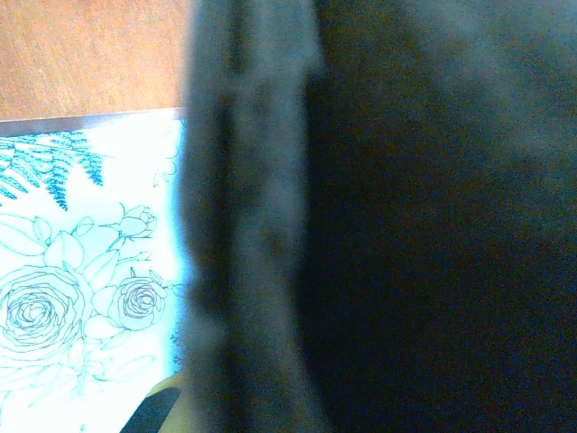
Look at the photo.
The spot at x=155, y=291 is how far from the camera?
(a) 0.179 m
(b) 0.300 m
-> (a)
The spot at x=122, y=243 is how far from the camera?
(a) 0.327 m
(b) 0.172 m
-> (b)
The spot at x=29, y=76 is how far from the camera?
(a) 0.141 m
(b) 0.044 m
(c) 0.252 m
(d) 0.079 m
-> (a)
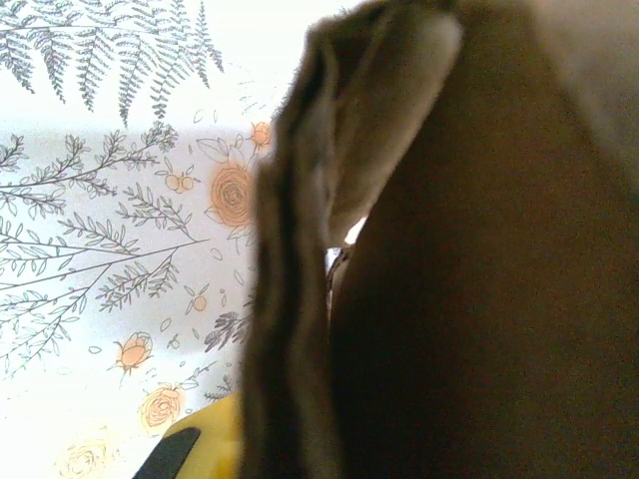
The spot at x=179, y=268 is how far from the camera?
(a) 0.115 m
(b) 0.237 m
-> (b)
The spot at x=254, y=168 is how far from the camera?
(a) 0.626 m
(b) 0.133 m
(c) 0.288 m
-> (c)
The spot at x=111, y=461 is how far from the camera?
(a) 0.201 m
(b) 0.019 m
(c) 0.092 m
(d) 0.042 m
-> (a)
